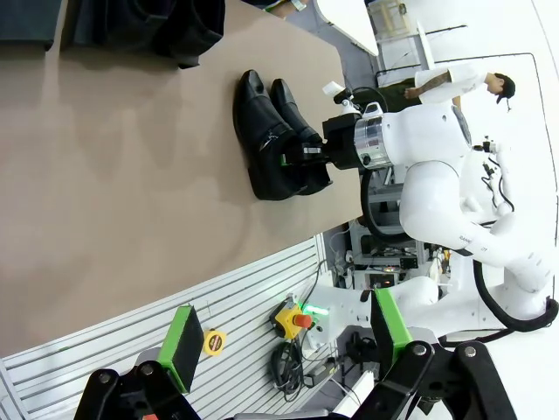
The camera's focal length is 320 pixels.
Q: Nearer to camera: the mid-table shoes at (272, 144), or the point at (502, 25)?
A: The mid-table shoes at (272, 144)
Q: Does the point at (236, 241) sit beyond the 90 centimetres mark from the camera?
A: No
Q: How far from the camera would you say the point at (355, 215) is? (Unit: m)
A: 1.014 metres
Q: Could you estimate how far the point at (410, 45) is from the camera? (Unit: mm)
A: 3488 millimetres
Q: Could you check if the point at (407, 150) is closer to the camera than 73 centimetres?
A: Yes
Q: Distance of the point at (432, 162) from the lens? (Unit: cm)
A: 44.4 centimetres
